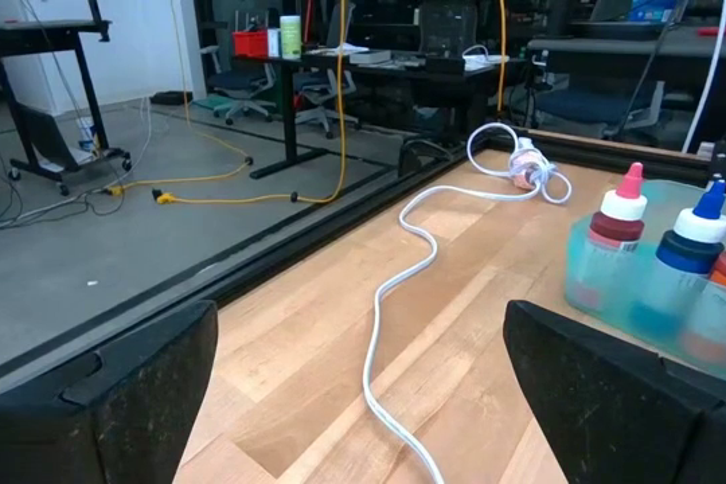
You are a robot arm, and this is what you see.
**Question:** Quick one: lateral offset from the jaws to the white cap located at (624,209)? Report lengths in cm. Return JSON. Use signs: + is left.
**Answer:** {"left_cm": -20.9}

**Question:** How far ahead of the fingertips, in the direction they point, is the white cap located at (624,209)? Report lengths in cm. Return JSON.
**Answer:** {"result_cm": 21.2}

